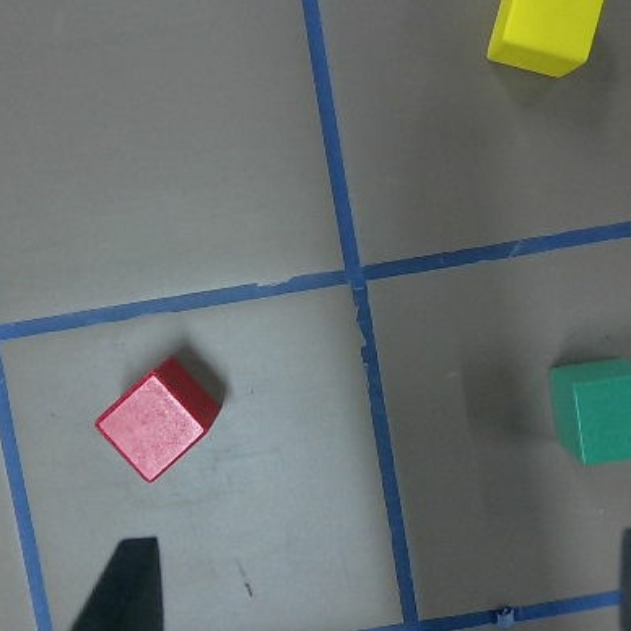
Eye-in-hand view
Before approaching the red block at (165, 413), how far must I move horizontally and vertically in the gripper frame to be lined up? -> left: 10.9 centimetres and down: 5.2 centimetres
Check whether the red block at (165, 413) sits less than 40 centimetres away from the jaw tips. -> yep
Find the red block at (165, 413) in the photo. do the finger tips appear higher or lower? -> lower
